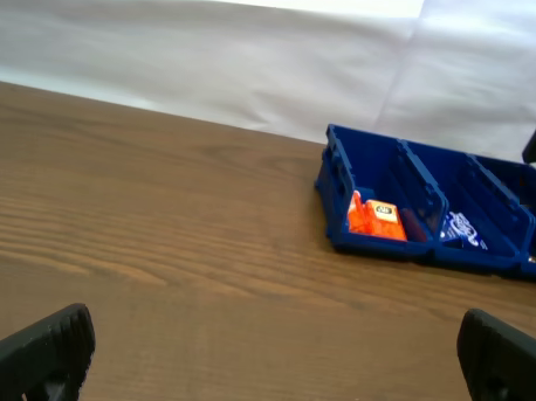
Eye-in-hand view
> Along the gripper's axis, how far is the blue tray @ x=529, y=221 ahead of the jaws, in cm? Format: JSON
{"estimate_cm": 27.8}
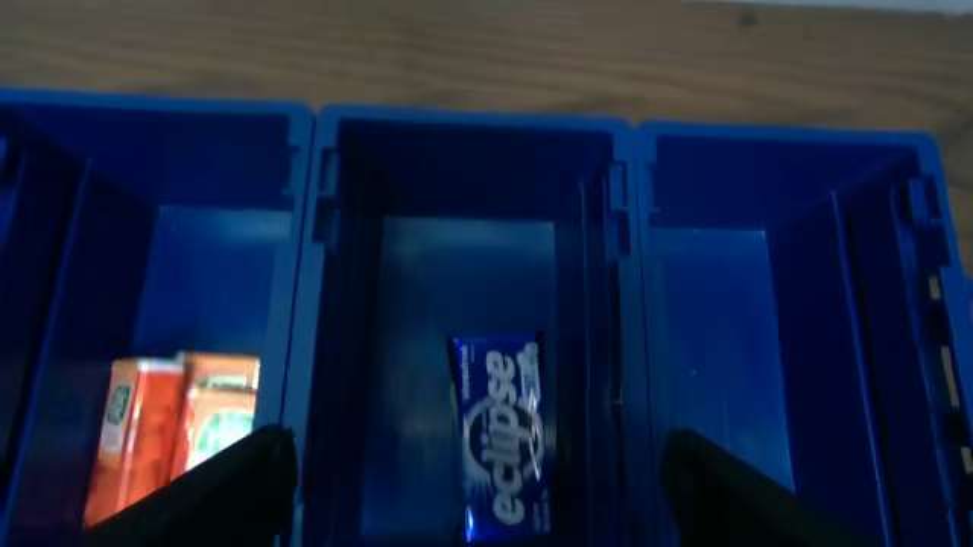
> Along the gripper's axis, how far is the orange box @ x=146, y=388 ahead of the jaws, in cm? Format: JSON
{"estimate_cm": 6.7}
